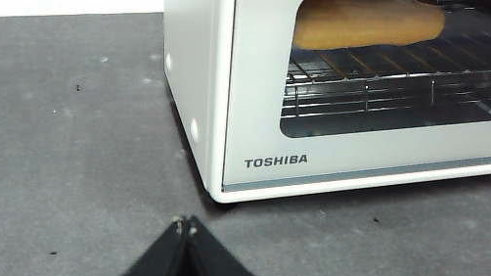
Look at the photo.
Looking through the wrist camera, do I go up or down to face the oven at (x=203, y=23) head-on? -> up
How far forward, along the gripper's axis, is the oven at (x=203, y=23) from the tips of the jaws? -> approx. 156 mm
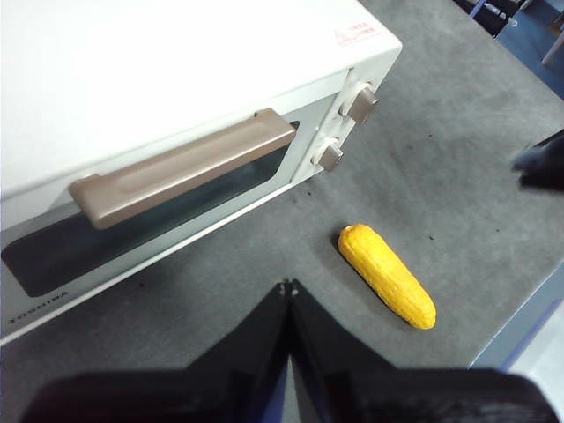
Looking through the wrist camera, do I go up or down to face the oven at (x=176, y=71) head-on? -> up
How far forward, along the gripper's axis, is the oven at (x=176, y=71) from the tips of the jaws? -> approx. 158 mm
